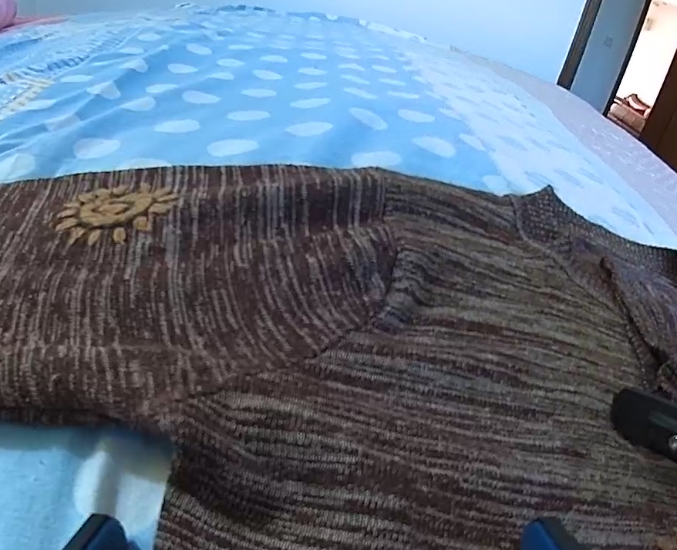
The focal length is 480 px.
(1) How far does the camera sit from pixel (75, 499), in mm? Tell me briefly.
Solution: It's 94 mm away.
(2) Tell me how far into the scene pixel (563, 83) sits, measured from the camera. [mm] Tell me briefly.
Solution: I'd say 3443 mm.
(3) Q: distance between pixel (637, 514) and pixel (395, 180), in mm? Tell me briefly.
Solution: Just about 177 mm.
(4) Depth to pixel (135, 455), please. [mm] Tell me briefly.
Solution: Its depth is about 107 mm.
